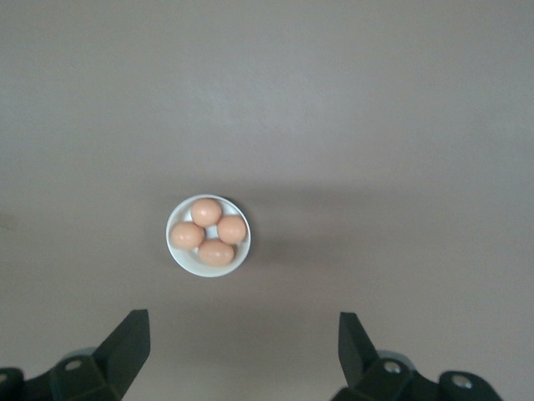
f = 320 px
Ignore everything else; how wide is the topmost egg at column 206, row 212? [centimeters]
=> 4.0 centimeters
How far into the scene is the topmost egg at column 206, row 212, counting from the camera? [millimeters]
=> 444 millimeters
